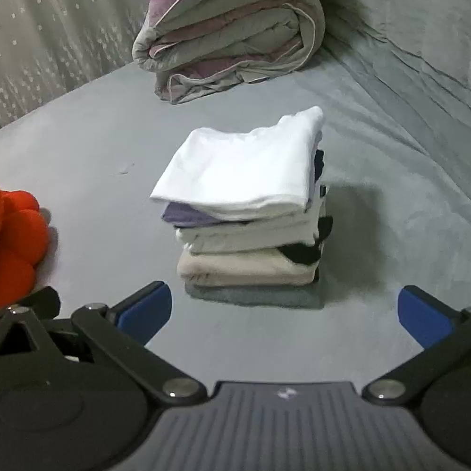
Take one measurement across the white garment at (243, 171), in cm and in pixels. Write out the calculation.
Actual size ≈ 17.7 cm
Edge pixels: (154, 188), (312, 158)
Size in the image = sqrt((312 - 154)^2 + (188 - 158)^2) = 161 px
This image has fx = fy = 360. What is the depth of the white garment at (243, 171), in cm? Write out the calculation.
Distance = focal length * actual size / size in the image = 360 * 17.7 / 161 = 39.6 cm
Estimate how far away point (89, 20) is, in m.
1.76
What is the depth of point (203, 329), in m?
0.45
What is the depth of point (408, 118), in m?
0.63
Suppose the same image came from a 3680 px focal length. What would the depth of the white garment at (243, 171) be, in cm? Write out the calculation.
Distance = focal length * actual size / size in the image = 3680 * 17.7 / 161 = 404.6 cm
